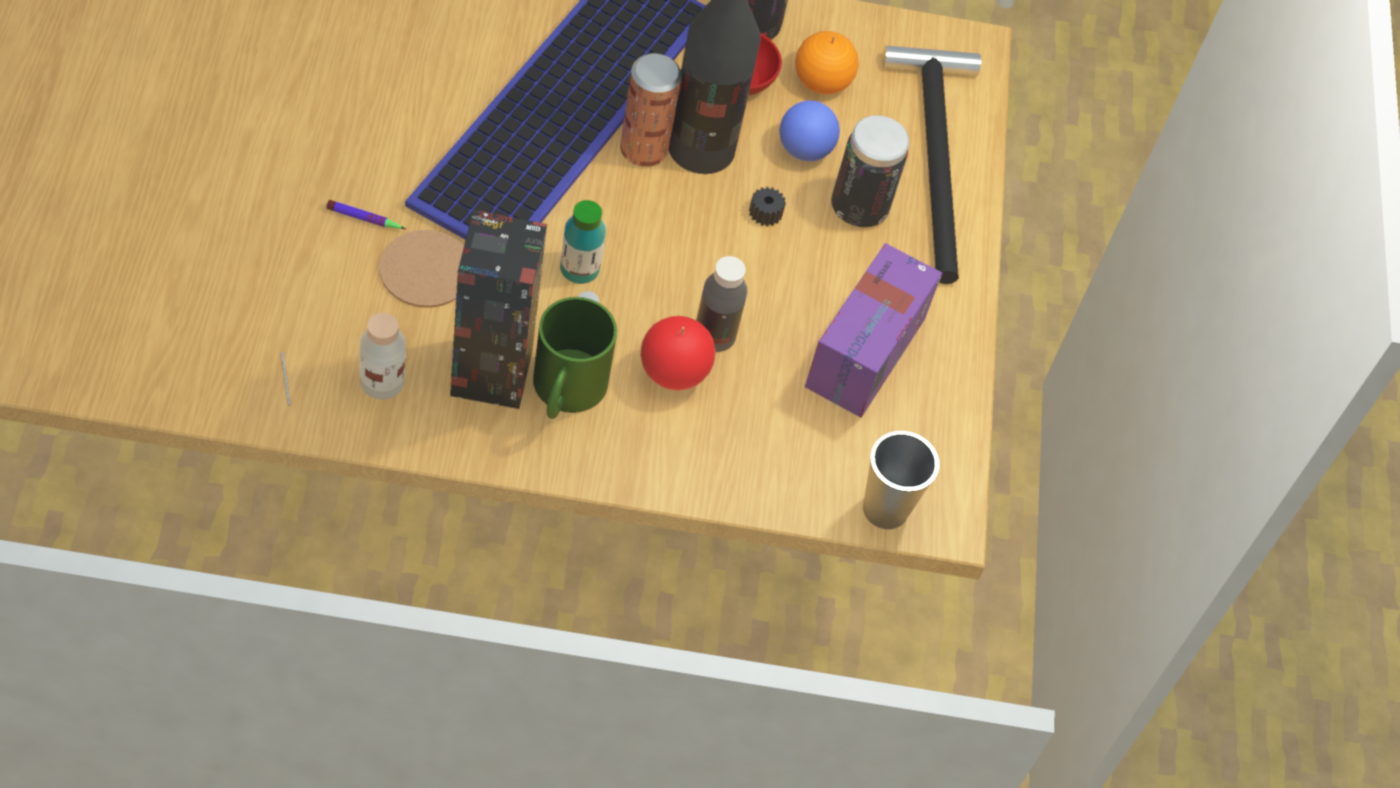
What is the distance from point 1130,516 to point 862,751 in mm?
782

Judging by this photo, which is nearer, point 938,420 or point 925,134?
point 938,420

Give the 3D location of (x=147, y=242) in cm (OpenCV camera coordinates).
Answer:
(-57.1, -15.7, 230.6)

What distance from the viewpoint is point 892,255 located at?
2311mm

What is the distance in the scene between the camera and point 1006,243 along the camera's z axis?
337.4 cm

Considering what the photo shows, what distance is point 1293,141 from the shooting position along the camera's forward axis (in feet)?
7.20

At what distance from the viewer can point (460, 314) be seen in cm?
212.8

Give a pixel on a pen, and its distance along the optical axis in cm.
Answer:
[362, 215], 234.7 cm

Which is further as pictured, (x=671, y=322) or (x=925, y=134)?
(x=925, y=134)

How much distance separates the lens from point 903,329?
2.26 meters

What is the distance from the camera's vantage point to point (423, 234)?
235.1 cm

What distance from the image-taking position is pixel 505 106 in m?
2.44

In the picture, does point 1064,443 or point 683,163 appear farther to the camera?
point 1064,443

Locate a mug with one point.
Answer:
[574, 340]

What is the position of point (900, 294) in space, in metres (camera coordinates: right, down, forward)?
(0.205, -0.102, 2.285)

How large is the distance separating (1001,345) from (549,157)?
1067 millimetres

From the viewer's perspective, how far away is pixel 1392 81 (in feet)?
6.51

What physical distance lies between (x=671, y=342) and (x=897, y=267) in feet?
0.83

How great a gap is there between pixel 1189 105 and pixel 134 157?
121.5 centimetres
